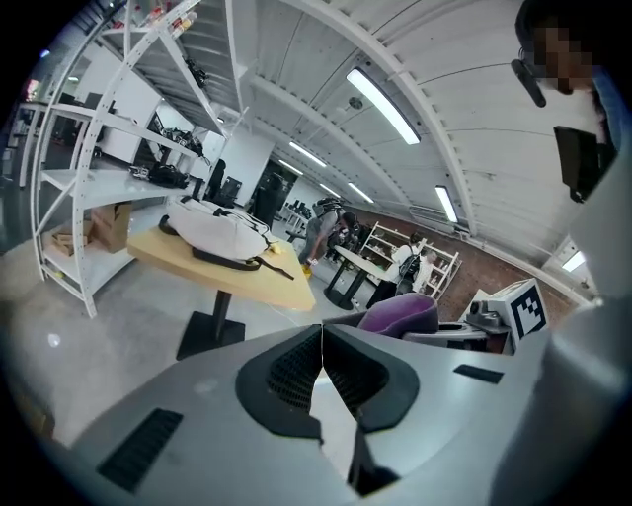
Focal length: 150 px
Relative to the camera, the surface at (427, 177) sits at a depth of 251 cm.
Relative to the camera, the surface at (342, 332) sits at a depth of 9 cm.
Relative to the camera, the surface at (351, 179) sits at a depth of 492 cm.
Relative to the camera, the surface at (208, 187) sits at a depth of 216 cm.
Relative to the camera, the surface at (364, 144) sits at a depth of 276 cm.
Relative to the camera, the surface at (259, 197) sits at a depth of 153 cm.
